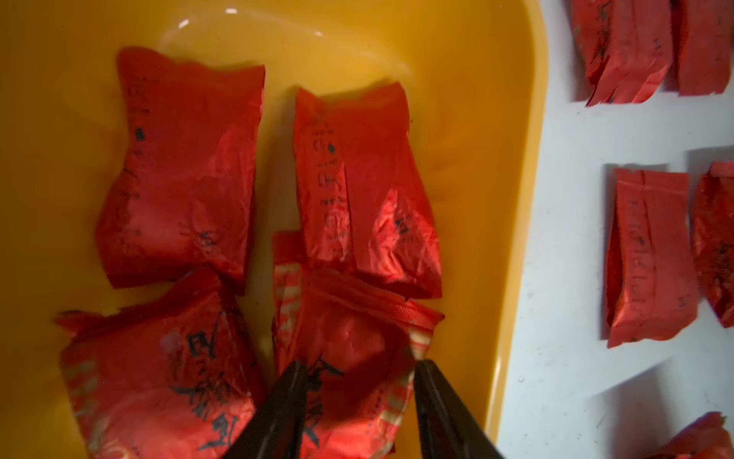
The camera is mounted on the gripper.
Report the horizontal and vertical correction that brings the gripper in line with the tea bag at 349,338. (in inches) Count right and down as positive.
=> -0.2, -0.5
